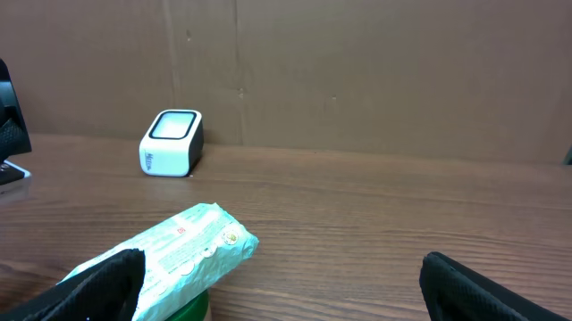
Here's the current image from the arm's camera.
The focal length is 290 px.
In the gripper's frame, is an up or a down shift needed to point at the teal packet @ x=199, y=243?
In gripper coordinates, the vertical direction toward the teal packet @ x=199, y=243 is down.
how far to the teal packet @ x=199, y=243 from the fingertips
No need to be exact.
From the fingertips, the distance to the teal packet @ x=199, y=243 comes to 13 cm.
